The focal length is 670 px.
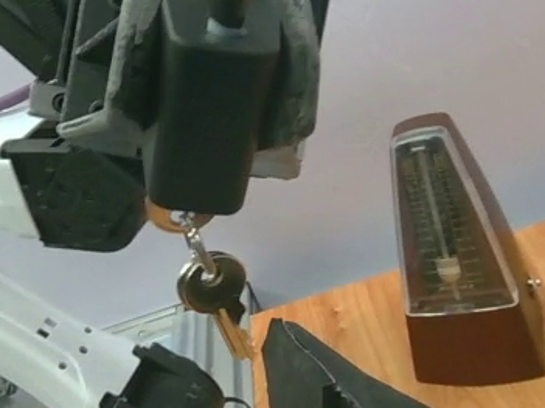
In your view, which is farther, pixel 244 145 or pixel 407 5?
pixel 407 5

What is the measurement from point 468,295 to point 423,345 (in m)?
0.054

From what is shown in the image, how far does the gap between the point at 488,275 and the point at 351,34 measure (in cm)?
26.6

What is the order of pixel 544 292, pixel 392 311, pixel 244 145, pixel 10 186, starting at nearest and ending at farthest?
pixel 244 145 < pixel 10 186 < pixel 544 292 < pixel 392 311

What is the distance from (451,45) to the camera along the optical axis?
66.9cm

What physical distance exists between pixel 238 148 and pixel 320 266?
0.665 metres

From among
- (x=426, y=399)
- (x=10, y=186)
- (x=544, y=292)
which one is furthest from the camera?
(x=544, y=292)

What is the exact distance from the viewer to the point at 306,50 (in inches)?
4.27

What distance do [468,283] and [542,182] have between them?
0.264 metres

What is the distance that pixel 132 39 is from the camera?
103 millimetres

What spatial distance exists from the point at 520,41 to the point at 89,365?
49.1 cm

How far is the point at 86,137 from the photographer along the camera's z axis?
15.3cm

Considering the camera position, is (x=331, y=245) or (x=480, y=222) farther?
(x=331, y=245)

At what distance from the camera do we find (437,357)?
54.2 cm

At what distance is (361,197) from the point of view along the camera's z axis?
2.401 ft

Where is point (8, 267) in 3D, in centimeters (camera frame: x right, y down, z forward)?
(-31.3, 7.5, 74.9)

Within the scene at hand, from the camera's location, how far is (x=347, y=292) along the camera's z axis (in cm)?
69.9

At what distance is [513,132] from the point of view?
0.711 meters

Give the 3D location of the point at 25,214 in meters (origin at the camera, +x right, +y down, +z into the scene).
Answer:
(-0.124, 0.005, 0.320)

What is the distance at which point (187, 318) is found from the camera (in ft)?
2.454

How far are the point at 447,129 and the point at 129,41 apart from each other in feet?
1.342

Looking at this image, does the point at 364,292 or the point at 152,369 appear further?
the point at 364,292

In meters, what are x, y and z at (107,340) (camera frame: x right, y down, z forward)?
(-0.114, 0.095, 0.447)
